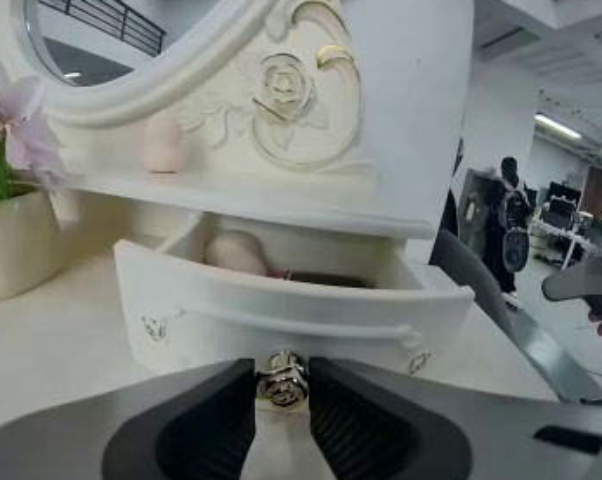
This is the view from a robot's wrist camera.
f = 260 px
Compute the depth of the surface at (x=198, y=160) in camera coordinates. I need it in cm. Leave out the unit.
27.9

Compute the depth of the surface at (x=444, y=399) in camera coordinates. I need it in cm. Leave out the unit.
6.6

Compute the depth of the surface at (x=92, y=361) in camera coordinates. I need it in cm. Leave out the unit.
12.1

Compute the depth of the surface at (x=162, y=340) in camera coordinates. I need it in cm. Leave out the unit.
11.0

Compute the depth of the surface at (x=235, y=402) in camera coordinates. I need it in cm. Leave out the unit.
8.2

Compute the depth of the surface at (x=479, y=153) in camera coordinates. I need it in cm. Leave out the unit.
309.7

